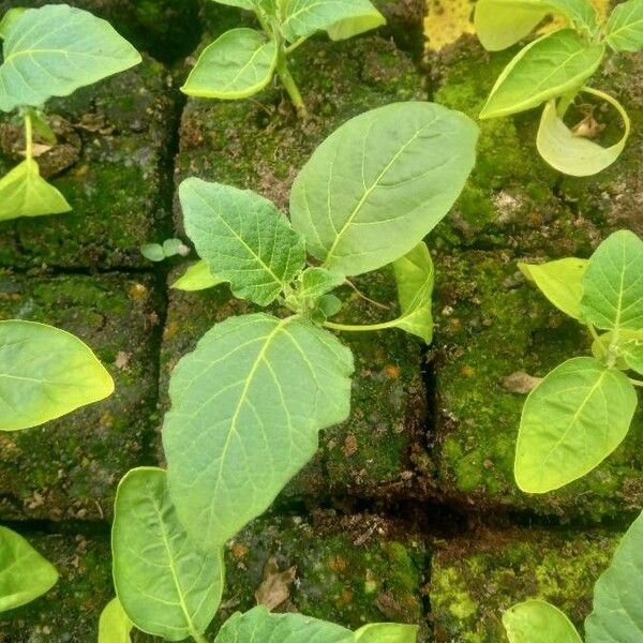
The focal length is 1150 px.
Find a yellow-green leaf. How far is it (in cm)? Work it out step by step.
Location: (234, 66)
Edge pixels: (183, 92), (275, 43)
Apparent size = √((275 − 183)² + (92 − 43)²) = 104 px
Real size ≈ 2.1 cm
Distance = focal length × real size / apparent size = 1150 × 2.1 / 104 = 23.2 cm
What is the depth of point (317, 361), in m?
0.199
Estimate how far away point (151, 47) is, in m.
0.279
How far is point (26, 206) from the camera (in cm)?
24.7
